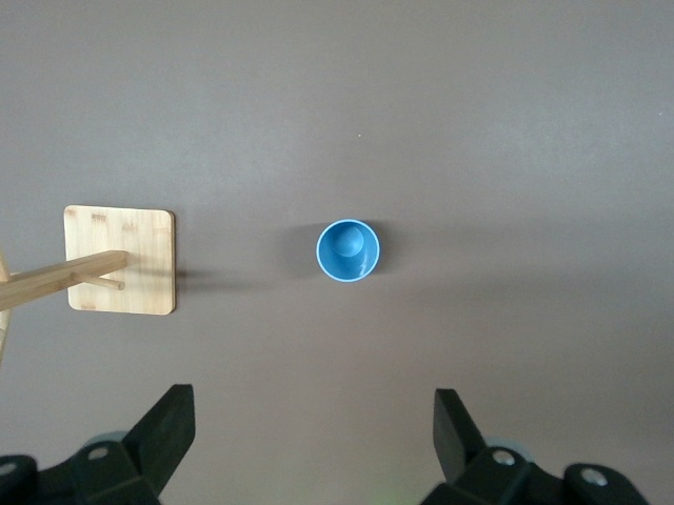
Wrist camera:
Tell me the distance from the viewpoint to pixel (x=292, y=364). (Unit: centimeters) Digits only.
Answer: 64.7
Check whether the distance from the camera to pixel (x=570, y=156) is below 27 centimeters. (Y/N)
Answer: N
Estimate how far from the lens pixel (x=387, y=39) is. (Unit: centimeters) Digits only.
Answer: 56.8
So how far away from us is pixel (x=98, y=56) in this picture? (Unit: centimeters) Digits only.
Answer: 57.4
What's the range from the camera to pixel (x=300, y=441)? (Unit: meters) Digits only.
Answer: 0.668
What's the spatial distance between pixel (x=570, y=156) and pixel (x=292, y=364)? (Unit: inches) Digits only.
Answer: 20.6
